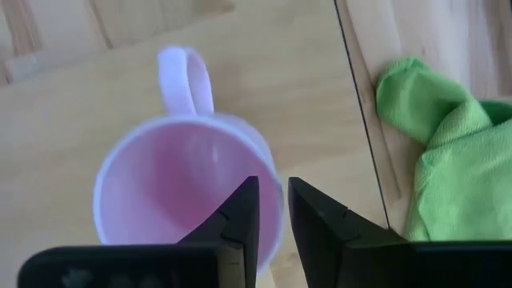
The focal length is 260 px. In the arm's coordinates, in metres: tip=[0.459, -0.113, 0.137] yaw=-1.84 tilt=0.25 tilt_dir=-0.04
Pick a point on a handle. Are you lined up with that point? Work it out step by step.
Handle: at (184, 79)
Spot straight below the gripper: (275, 153)
Gap right in the image ≈ -0.043 m
Gap up in the image ≈ 0.045 m
Image right, in the arm's axes = (cos(yaw), sin(yaw)) = (cos(-1.84), sin(-1.84)) = (-0.266, -0.964)
Image up, in the arm's axes = (-sin(yaw), cos(yaw)) = (0.964, -0.266)
Move = gap right × image right + gap up × image up = -0.043 × (-0.266, -0.964) + 0.045 × (0.964, -0.266) = (0.055, 0.029) m
Goal = tip + move = (0.459, -0.113) + (0.055, 0.029) = (0.514, -0.084) m
Length of the move = √(0.055² + 0.029²) = 0.062 m
Lined up (within 0.02 m)? 0.062 ≥ 0.02, so no
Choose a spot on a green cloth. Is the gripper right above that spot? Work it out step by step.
Green cloth: at (461, 126)
Spot straight below the gripper: (275, 153)
Gap right in the image ≈ 0.151 m
Gap up in the image ≈ 0.020 m
Image right, in the arm's axes = (cos(yaw), sin(yaw)) = (cos(-1.84), sin(-1.84)) = (-0.266, -0.964)
Image up, in the arm's axes = (-sin(yaw), cos(yaw)) = (0.964, -0.266)
Move = gap right × image right + gap up × image up = 0.151 × (-0.266, -0.964) + 0.020 × (0.964, -0.266) = (-0.021, -0.151) m
Goal = tip + move = (0.459, -0.113) + (-0.021, -0.151) = (0.438, -0.264) m
Length of the move = √((-0.021)² + (-0.151)²) = 0.152 m
Lined up (within 0.02 m)? 0.152 ≥ 0.02, so no
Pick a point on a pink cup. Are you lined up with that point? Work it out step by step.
Pink cup: at (154, 189)
Spot straight below the gripper: (275, 153)
Gap right in the image ≈ -0.065 m
Gap up in the image ≈ -0.009 m
Image right, in the arm's axes = (cos(yaw), sin(yaw)) = (cos(-1.84), sin(-1.84)) = (-0.266, -0.964)
Image up, in the arm's axes = (-sin(yaw), cos(yaw)) = (0.964, -0.266)
Move = gap right × image right + gap up × image up = -0.065 × (-0.266, -0.964) + (-0.009) × (0.964, -0.266) = (0.009, 0.065) m
Goal = tip + move = (0.459, -0.113) + (0.009, 0.065) = (0.468, -0.048) m
Length of the move = √(0.009² + 0.065²) = 0.066 m
Lined up (within 0.02 m)? 0.066 ≥ 0.02, so no
